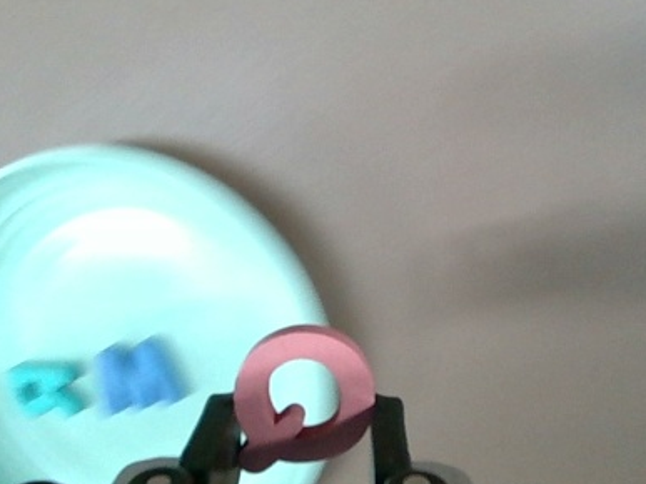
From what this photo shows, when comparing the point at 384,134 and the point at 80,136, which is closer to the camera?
the point at 384,134

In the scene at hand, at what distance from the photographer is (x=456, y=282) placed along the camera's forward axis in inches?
10.83

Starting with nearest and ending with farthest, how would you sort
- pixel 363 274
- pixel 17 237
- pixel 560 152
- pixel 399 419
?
1. pixel 399 419
2. pixel 560 152
3. pixel 363 274
4. pixel 17 237

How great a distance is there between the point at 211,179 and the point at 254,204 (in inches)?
0.88

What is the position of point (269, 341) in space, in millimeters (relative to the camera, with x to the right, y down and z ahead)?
(-13, 24, 157)

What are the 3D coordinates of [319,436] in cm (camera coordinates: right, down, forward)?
(-0.1, 4.6, 15.5)

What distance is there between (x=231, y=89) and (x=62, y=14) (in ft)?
0.277

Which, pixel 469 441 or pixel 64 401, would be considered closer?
pixel 469 441

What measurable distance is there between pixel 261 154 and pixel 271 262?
4.8 cm

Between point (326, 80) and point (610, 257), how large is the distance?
5.41 inches

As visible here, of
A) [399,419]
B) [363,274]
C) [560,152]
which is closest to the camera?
[399,419]

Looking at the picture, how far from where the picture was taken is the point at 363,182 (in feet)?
0.898

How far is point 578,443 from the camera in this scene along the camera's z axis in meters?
0.280

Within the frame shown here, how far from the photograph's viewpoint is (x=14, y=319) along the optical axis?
317 millimetres

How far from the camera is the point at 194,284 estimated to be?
29.3 centimetres

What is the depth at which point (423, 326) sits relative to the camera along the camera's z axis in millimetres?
282

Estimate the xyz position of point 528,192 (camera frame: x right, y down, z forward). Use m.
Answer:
(0.084, -0.020, 0.261)

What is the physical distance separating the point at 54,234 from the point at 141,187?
0.178 feet

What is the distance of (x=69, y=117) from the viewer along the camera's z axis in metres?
0.294

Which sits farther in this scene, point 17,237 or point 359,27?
point 17,237

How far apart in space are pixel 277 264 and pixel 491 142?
10.0 centimetres

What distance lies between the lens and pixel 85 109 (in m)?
0.292

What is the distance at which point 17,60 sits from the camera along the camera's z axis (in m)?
0.294
